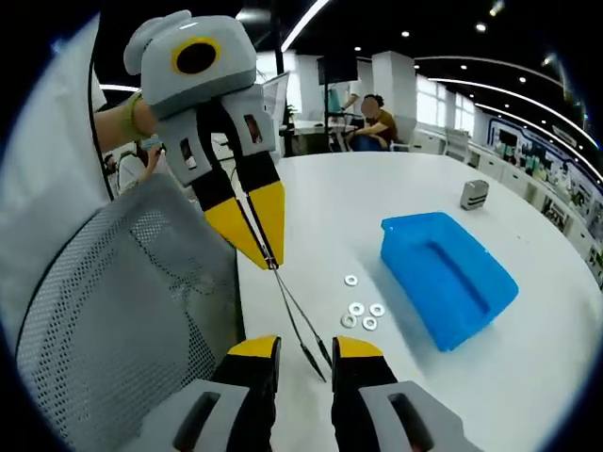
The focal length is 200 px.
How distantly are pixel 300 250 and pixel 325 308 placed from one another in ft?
0.32

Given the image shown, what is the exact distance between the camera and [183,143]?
0.322 ft

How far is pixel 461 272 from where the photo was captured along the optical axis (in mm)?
205

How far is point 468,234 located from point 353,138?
2001 mm

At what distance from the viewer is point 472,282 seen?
185 millimetres

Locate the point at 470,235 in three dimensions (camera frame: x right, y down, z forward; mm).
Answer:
(216, -6, 191)

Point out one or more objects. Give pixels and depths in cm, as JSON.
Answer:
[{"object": "tweezers", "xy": [306, 351], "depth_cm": 15.5}]

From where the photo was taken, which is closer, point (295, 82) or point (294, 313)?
point (294, 313)

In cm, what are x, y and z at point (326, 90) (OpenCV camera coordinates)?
(20.7, -141.0, 147.4)

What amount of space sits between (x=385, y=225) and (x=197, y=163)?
0.655 ft

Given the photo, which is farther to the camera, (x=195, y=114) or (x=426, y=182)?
(x=426, y=182)

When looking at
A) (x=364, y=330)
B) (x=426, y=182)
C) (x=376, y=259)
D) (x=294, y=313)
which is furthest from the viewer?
(x=426, y=182)

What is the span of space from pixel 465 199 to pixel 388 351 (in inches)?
16.09

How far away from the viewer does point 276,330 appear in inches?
6.93

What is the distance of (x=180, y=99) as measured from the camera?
0.08m

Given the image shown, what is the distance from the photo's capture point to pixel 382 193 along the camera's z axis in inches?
16.27

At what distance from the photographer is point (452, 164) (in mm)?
719

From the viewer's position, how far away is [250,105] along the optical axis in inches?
4.09
